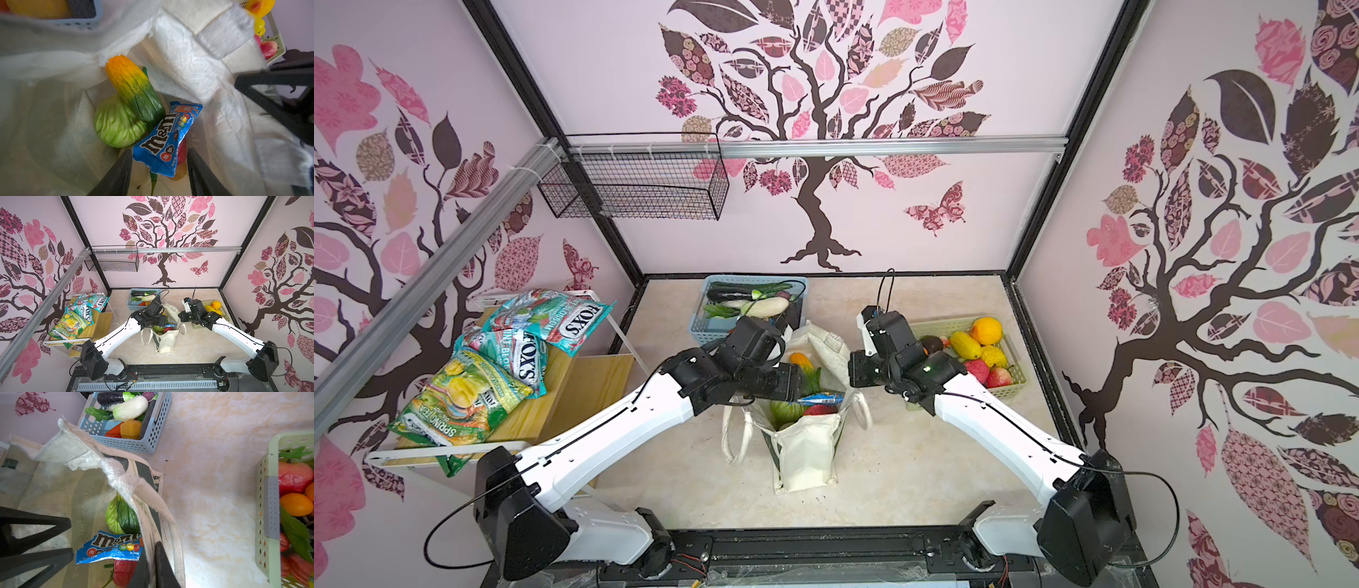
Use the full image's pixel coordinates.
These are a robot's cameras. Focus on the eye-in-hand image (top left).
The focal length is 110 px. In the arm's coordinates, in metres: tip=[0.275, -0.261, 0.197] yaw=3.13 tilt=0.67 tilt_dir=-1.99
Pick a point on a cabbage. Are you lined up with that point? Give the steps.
Cabbage: at (115, 129)
Where the gripper would land if lowered vertically: (143, 138)
Offset right in the picture ≈ -0.040 m
Offset up in the picture ≈ 0.010 m
Picture right, in the arm's axes = (cos(yaw), sin(yaw)) = (cos(3.13), sin(3.13)) = (-1.000, 0.012)
Picture up, in the arm's axes = (-sin(yaw), cos(yaw)) = (-0.012, -1.000)
Move = offset right · picture right + offset up · picture up = -0.040 · (-1.000, 0.012) + 0.010 · (-0.012, -1.000) = (0.040, -0.010) m
Target = tip + move = (0.275, -0.261) + (0.040, -0.010) = (0.315, -0.271) m
Length of the move = √(0.040² + (-0.010)²) = 0.041 m
Lined up (within 0.02 m)? 0.041 ≥ 0.02, so no
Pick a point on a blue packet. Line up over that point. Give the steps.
Blue packet: at (167, 134)
Where the gripper would land if lowered vertically: (143, 138)
Offset right in the picture ≈ 0.032 m
Offset up in the picture ≈ 0.005 m
Picture right, in the arm's axes = (cos(yaw), sin(yaw)) = (cos(3.13), sin(3.13)) = (-1.000, 0.012)
Picture up, in the arm's axes = (-sin(yaw), cos(yaw)) = (-0.012, -1.000)
Move = offset right · picture right + offset up · picture up = 0.032 · (-1.000, 0.012) + 0.005 · (-0.012, -1.000) = (-0.032, -0.005) m
Target = tip + move = (0.275, -0.261) + (-0.032, -0.005) = (0.243, -0.266) m
Length of the move = √((-0.032)² + (-0.005)²) = 0.032 m
Lined up before the move (within 0.02 m)? 0.032 ≥ 0.02, so no
